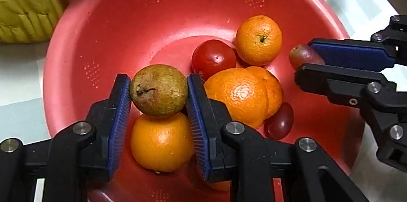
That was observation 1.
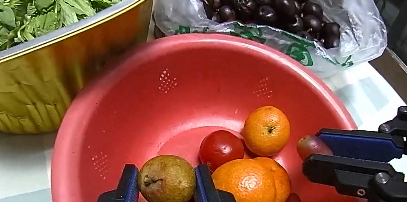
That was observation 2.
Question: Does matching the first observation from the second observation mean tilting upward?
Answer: no

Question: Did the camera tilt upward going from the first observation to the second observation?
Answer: yes

